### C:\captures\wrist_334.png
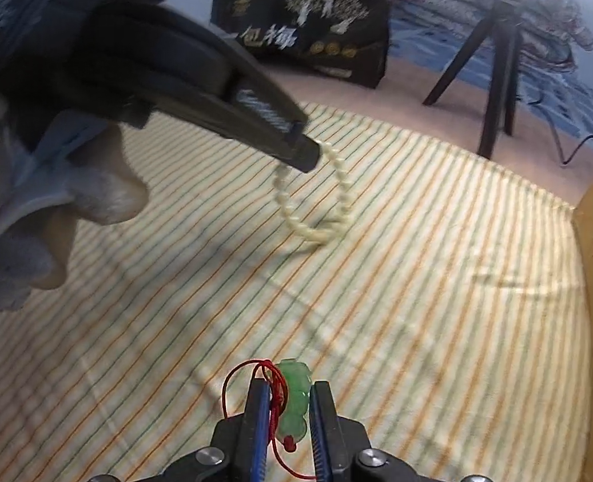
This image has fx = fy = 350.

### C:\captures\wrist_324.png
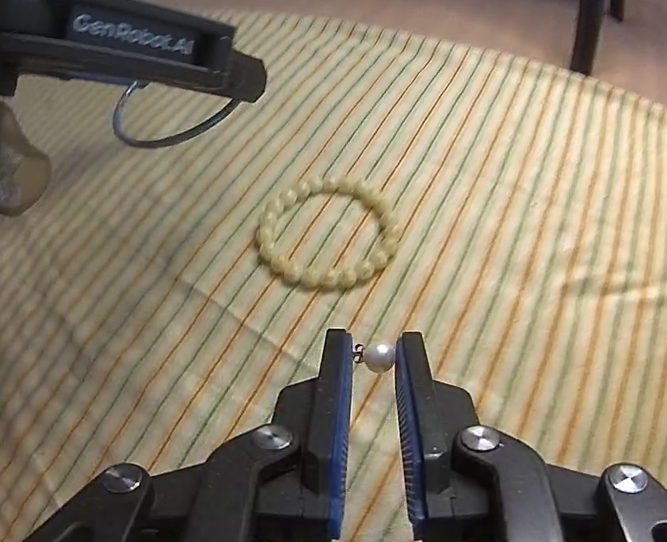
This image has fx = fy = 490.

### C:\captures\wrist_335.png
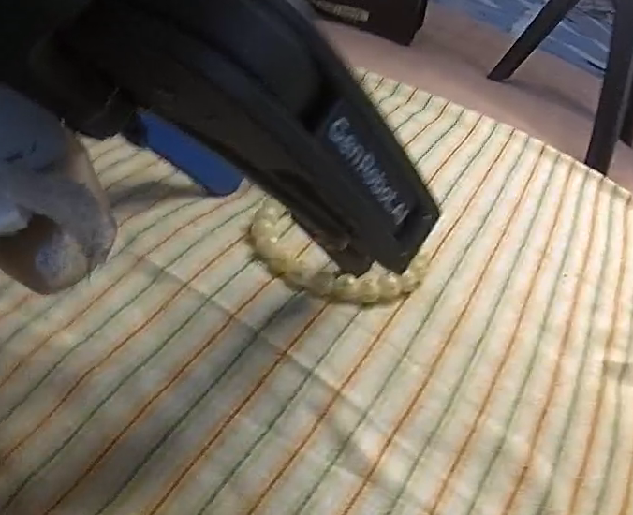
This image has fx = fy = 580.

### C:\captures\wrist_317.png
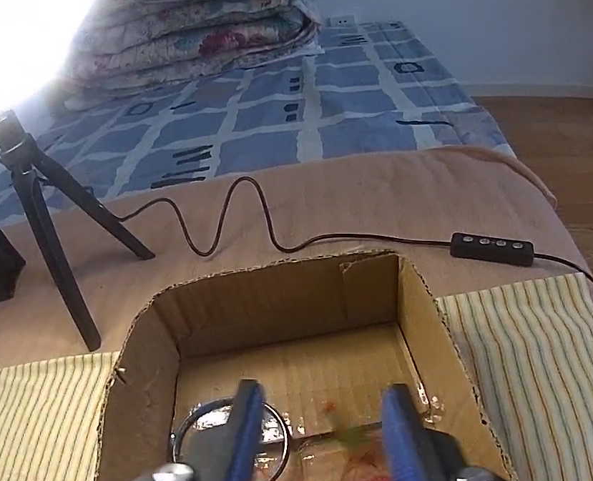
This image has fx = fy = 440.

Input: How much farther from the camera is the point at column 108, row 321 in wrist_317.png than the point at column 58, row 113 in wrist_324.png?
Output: 9.4 centimeters
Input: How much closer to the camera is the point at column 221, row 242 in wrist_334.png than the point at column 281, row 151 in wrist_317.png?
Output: 37.2 centimeters
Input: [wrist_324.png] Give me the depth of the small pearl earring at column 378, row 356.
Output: Approximately 12.7 centimeters
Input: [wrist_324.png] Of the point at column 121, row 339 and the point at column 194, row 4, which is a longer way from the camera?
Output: The point at column 194, row 4
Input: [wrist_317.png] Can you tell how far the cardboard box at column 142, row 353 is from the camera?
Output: Approximately 24.7 centimeters
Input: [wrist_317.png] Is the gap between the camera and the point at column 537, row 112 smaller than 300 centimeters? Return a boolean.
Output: True
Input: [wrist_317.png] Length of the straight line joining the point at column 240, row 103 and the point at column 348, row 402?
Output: Approximately 67.3 centimeters
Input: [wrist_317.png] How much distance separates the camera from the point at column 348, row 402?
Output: Approximately 24.5 centimeters
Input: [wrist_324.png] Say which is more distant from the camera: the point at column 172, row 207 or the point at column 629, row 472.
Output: The point at column 172, row 207
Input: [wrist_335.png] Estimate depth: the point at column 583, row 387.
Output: Approximately 17.9 centimeters
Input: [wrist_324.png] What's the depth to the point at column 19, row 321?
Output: Approximately 19.5 centimeters
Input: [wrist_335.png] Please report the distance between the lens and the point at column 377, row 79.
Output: Approximately 32.2 centimeters
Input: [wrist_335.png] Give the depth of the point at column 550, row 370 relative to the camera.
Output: Approximately 18.1 centimeters
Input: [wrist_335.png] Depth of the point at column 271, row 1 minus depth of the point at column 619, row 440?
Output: Approximately -8.9 centimeters
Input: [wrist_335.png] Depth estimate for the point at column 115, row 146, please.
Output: Approximately 22.9 centimeters
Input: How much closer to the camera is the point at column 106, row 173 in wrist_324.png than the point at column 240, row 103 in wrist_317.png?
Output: 56.3 centimeters
